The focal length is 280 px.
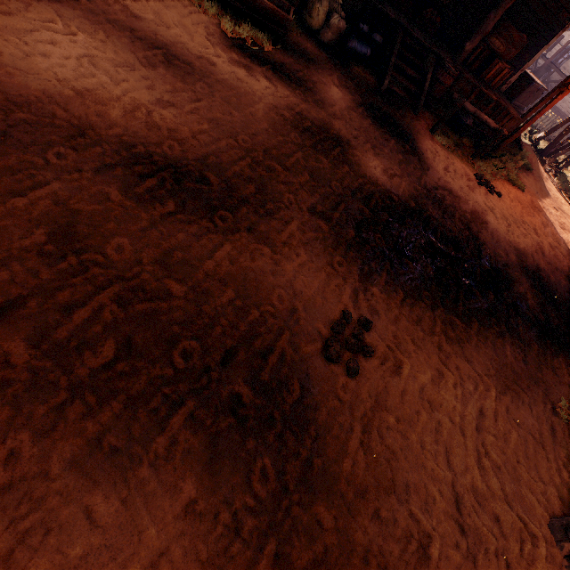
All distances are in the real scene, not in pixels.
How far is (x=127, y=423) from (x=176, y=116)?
125 inches

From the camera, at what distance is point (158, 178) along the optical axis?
2.72 meters

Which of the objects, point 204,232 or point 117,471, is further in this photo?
point 204,232

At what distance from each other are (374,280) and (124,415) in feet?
9.32

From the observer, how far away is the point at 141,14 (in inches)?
155

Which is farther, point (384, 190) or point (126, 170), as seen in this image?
point (384, 190)

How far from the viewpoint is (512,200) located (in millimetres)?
7844

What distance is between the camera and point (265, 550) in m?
1.74

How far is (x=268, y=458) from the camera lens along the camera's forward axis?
2.00 meters

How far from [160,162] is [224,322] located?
1.77 metres

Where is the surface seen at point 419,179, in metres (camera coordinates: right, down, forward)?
(2.66, -2.08, 5.62)

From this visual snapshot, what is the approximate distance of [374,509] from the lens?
216cm

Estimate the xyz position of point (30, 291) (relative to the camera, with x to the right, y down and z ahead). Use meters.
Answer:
(-1.64, 0.04, 1.83)

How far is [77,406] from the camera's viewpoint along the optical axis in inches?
65.5

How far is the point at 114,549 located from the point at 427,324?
3.45 meters

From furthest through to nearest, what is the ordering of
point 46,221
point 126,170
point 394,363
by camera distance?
point 394,363
point 126,170
point 46,221

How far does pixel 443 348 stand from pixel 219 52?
533 cm

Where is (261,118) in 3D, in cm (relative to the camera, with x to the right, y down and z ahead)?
(-34, -237, 407)

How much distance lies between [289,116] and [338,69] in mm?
3357

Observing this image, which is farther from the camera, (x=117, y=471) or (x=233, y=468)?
(x=233, y=468)

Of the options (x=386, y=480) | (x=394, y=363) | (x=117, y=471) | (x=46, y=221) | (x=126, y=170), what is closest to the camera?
(x=117, y=471)

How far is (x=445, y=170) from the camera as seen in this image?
21.6ft

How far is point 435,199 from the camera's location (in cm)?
551
